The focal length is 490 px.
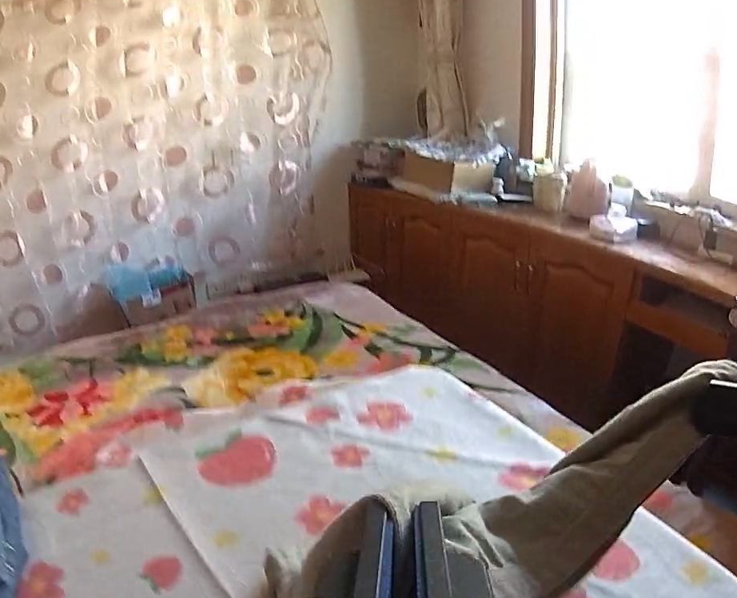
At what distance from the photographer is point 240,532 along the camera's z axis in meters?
0.36

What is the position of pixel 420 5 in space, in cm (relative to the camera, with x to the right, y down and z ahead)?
(20.8, -141.0, 204.3)

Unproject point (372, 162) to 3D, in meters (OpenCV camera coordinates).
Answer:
(0.014, -0.648, 2.276)

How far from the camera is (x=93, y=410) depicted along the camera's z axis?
1.01m

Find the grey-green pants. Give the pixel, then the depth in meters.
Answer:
[585,492], 0.134 meters

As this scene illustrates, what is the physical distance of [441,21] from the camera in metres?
1.99

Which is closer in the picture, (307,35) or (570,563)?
(570,563)

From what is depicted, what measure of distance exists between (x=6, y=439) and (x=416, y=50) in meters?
2.40

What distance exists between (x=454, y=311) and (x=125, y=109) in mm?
1590

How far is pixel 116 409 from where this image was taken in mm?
1015

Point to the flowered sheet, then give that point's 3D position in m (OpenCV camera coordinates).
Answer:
(272, 453), at (-0.094, 0.146, 0.454)

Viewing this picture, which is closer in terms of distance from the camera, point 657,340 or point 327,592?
point 327,592

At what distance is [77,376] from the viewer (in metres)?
1.14

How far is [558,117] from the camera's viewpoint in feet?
6.24

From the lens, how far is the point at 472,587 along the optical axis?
0.248ft

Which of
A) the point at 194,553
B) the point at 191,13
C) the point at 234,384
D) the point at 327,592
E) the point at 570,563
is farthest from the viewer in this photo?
the point at 191,13

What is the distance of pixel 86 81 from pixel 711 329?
2.29 meters

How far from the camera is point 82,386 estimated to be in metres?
1.10

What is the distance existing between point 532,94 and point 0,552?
2132 millimetres
